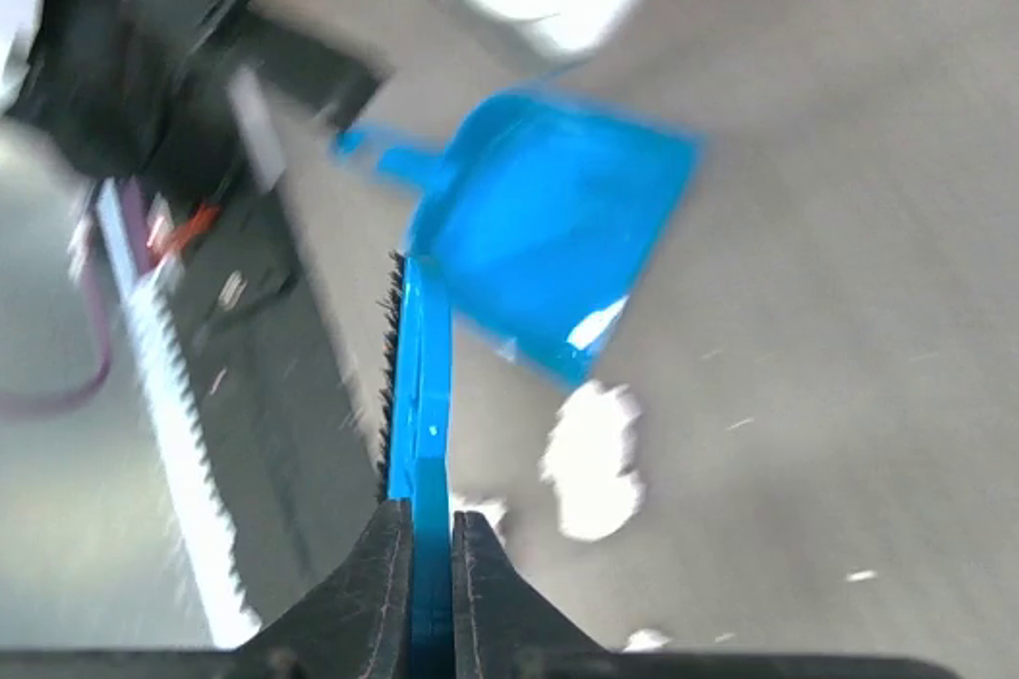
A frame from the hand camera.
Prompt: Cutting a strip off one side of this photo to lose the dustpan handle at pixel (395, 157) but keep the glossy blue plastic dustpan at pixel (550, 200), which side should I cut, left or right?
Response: Left.

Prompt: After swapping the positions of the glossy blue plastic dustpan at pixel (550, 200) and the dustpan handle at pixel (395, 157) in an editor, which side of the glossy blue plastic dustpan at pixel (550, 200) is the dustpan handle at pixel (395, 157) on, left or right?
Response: Right.

